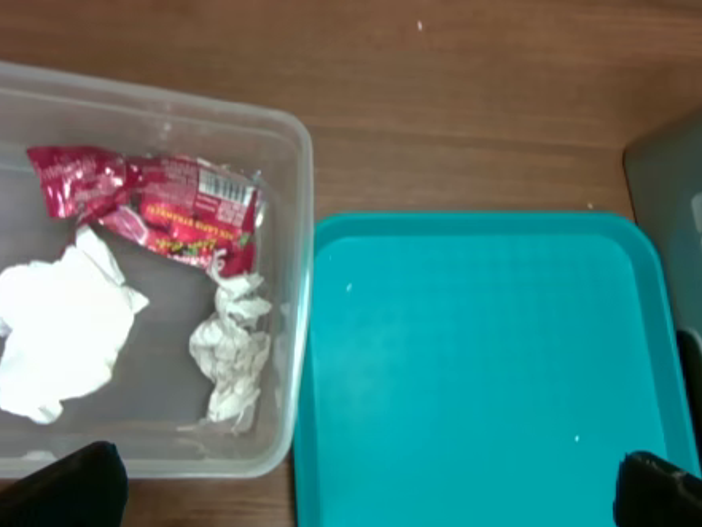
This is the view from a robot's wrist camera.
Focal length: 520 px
From the hand's current position, the red wrapper at (171,201) is to the left.
In the pointing direction, the distance still to close between the jaws and the red wrapper at (171,201) is 249 millimeters.
Looking through the camera, the teal tray at (492,376) is about 380 millimeters away.
To center on the teal tray at (492,376), the arm must translate right.
